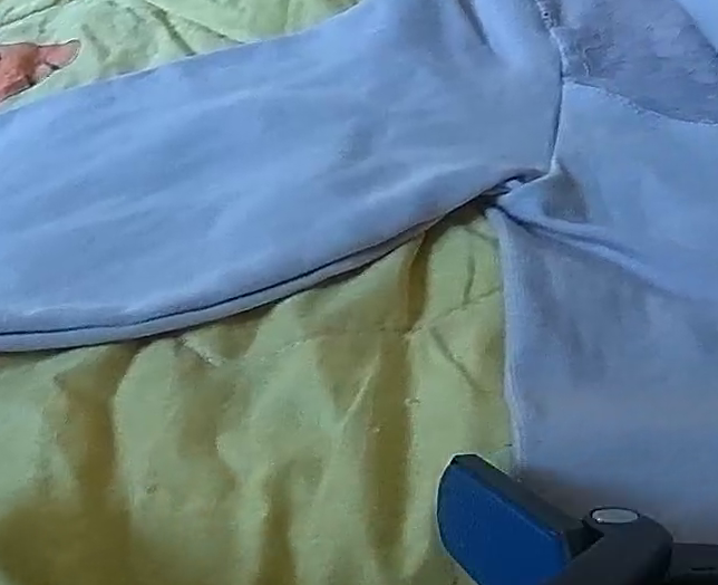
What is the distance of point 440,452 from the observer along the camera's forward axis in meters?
0.172

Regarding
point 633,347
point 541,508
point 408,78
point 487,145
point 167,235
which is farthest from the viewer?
point 408,78

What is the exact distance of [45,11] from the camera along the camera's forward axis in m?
0.317

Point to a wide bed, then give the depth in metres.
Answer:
(181, 582), 0.149 metres

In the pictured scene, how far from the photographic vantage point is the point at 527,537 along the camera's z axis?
4.40 inches

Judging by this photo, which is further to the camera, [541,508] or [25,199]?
[25,199]

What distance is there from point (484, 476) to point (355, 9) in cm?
21.9

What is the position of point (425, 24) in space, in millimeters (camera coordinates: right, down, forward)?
(27, -97, 295)

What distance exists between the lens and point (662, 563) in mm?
90

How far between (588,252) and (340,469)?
9.2 cm

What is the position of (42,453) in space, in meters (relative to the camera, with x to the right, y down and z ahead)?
(-0.066, 0.035, 0.166)

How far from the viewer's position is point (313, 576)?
0.495 ft

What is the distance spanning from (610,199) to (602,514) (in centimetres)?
14.2

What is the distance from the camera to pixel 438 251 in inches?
8.54

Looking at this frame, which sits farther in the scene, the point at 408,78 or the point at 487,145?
the point at 408,78

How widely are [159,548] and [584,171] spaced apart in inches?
6.34

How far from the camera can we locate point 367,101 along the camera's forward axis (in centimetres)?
26.0

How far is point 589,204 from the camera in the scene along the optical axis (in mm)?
231
